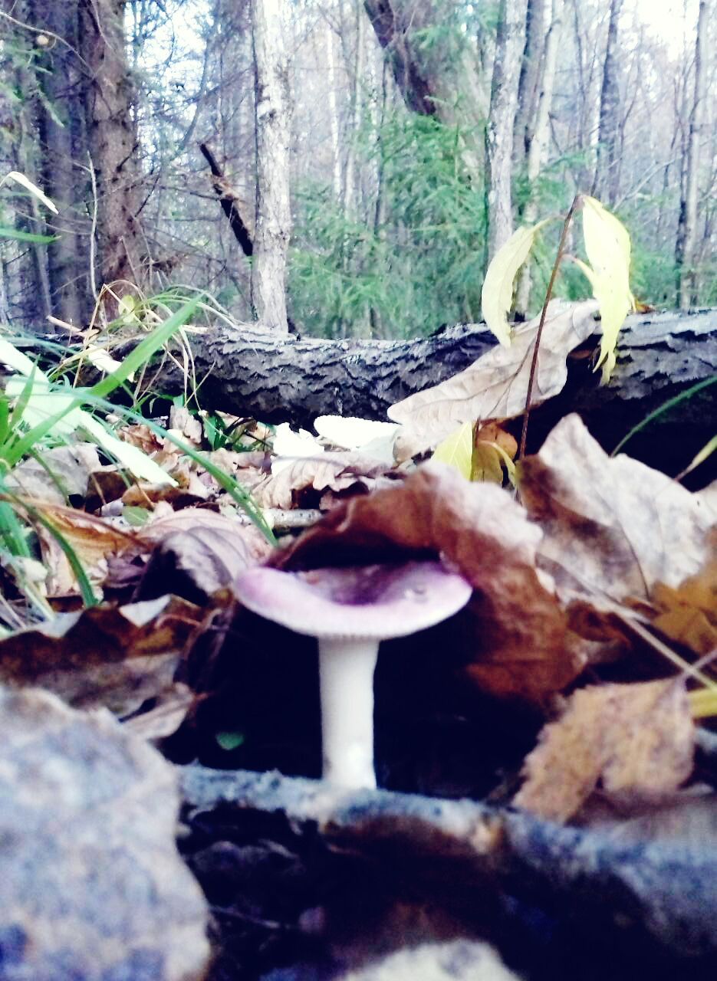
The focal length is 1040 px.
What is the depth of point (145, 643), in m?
0.310
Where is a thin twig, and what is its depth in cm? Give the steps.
Pixel: (543, 318)
Edges: (520, 457), (577, 195)
Span in pixels = √((577 − 520)² + (457 − 195)²) = 268 px
True span ≈ 12.6 cm
Depth = focal length × true span / span in pixels = 1040 × 12.6 / 268 = 48.9 cm
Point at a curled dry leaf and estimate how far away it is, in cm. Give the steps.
Pixel: (476, 552)
Edges: (353, 498), (580, 663)
Span in pixels = √((580 − 353)² + (663 − 498)²) = 281 px
True span ≈ 8.1 cm
Depth = focal length × true span / span in pixels = 1040 × 8.1 / 281 = 30.0 cm
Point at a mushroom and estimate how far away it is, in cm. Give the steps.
Pixel: (352, 638)
Edges: (332, 783), (361, 567)
Span in pixels = √((361 − 332)² + (783 − 567)²) = 218 px
True span ≈ 6.2 cm
Depth = focal length × true span / span in pixels = 1040 × 6.2 / 218 = 29.6 cm
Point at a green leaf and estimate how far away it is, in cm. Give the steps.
Pixel: (607, 273)
Edges: (593, 197), (609, 378)
Span in pixels = √((609 − 593)² + (378 − 197)²) = 182 px
True span ≈ 7.7 cm
Depth = focal length × true span / span in pixels = 1040 × 7.7 / 182 = 44.0 cm
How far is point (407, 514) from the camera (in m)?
0.302
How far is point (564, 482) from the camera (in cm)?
34.1
